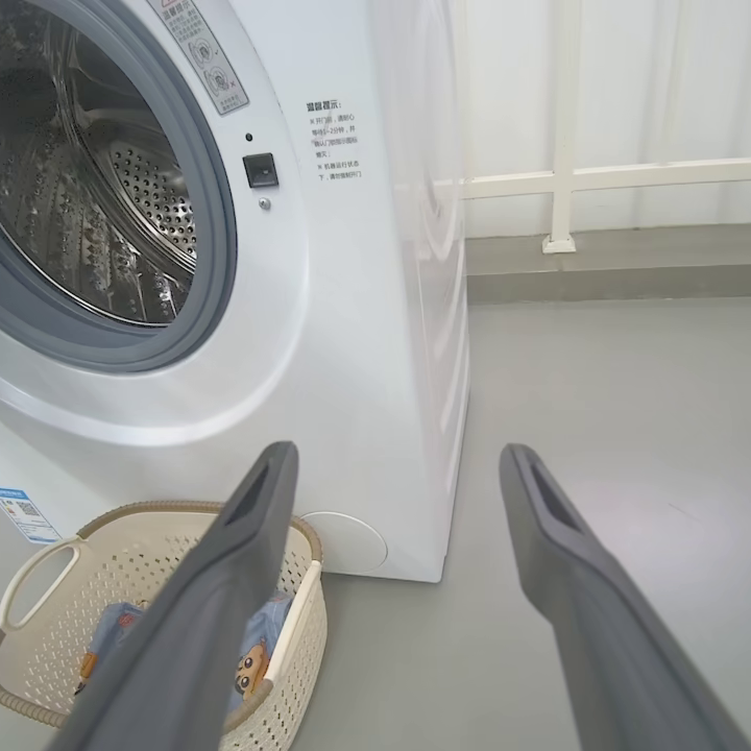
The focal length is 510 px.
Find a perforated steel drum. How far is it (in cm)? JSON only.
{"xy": [71, 189], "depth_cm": 71.8}
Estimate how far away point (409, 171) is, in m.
0.36
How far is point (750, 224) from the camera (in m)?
1.19
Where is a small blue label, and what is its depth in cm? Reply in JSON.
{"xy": [20, 510], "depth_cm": 67.2}
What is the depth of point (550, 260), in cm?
117.9
